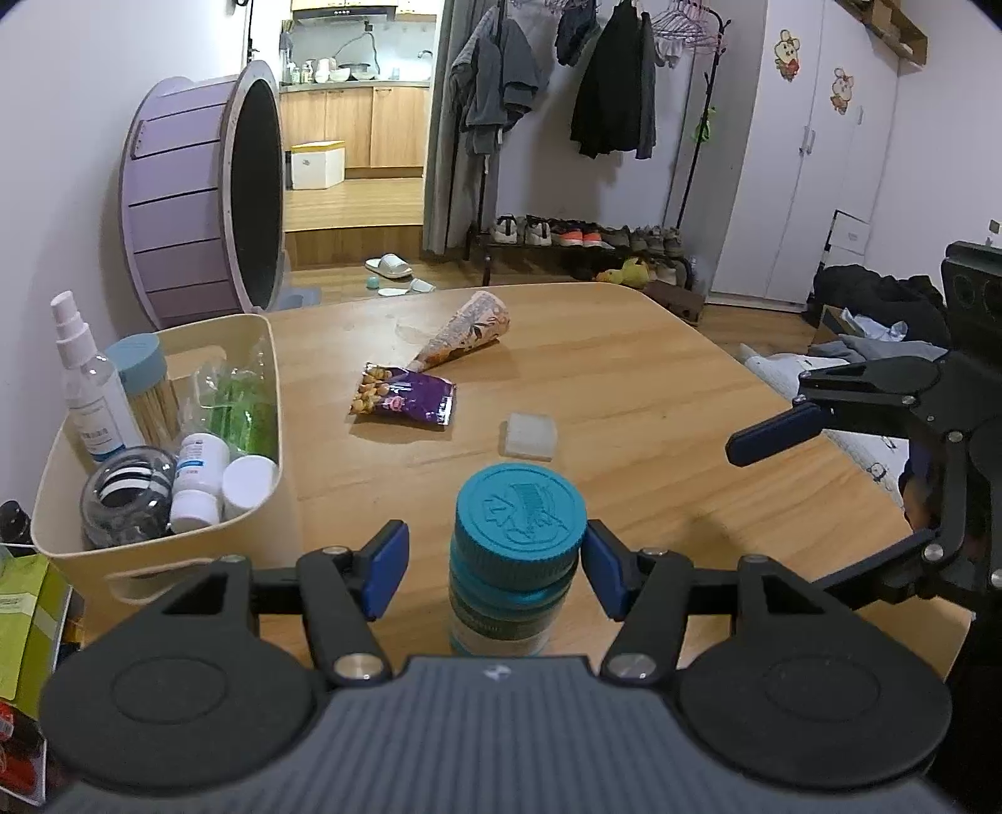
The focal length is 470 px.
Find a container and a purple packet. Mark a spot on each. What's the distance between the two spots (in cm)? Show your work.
Container: at (119, 580), depth ≈ 13.4 cm
Purple packet: at (387, 391), depth ≈ 31.8 cm
Offset in the image plane ≈ 11.5 cm
Depth offset = 31.8 − 13.4 = 18.4 cm
Distance = √(offset in the image plane² + depth offset²) = √(11.5² + 18.4²) = 21.7 cm
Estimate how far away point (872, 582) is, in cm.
10.2
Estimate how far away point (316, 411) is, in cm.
31.5
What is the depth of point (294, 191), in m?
2.528
